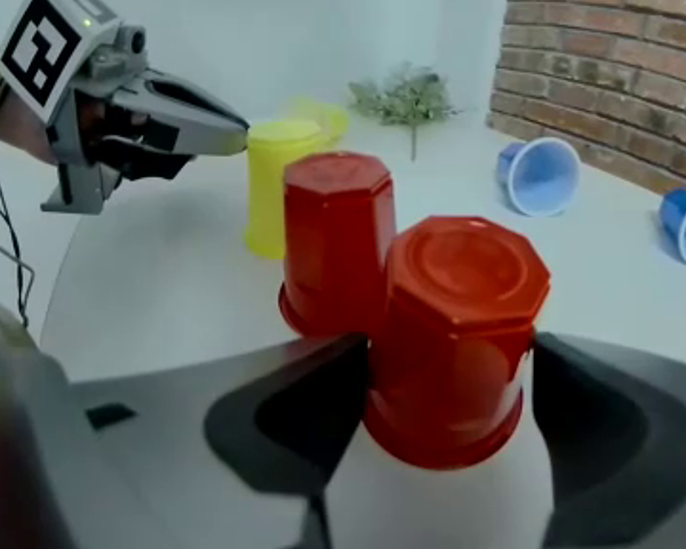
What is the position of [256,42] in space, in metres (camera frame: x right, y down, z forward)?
(-0.205, -0.427, 0.465)

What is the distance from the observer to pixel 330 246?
116mm

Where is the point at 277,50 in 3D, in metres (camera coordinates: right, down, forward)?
(-0.166, -0.430, 0.487)

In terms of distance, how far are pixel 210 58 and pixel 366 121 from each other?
331 mm

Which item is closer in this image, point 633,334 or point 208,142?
point 633,334

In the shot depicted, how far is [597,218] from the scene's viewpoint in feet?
0.66

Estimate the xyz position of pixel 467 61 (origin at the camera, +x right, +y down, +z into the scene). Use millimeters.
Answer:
(267, -495, 503)

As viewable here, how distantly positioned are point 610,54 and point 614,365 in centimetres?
64.4

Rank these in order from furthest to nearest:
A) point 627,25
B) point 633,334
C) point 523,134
point 523,134
point 627,25
point 633,334

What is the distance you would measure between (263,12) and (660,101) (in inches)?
31.50

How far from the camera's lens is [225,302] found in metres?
0.18

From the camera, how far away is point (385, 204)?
0.12 meters

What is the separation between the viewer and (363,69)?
0.57m

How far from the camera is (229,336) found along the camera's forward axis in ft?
0.53

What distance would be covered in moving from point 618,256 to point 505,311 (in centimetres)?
19.3

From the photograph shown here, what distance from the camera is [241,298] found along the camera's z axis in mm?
180

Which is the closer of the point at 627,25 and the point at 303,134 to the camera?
the point at 303,134

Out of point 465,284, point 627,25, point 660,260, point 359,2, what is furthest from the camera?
point 359,2

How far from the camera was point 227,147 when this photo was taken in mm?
213

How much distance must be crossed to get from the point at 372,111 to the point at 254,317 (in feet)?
1.46

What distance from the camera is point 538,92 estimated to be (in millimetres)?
456

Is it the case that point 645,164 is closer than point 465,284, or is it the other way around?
point 465,284

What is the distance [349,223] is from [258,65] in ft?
1.88
